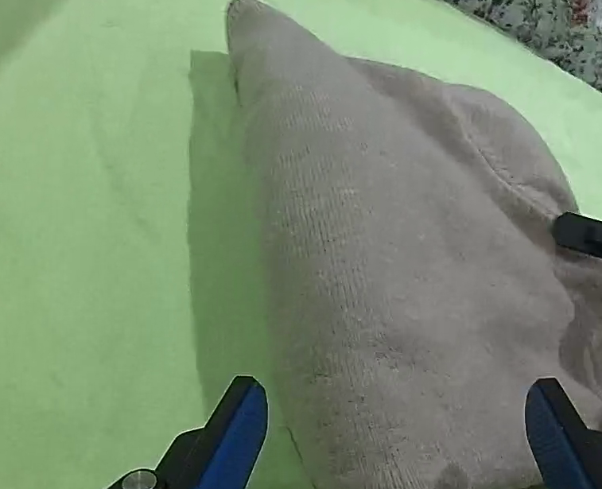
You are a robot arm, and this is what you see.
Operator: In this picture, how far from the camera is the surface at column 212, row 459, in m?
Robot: 0.090
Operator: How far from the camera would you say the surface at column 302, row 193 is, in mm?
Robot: 194
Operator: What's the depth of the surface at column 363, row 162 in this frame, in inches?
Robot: 8.2
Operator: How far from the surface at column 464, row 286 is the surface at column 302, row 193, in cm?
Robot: 7.7
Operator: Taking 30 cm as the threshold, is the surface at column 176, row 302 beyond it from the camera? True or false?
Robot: false
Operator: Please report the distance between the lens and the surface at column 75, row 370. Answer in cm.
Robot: 17.1
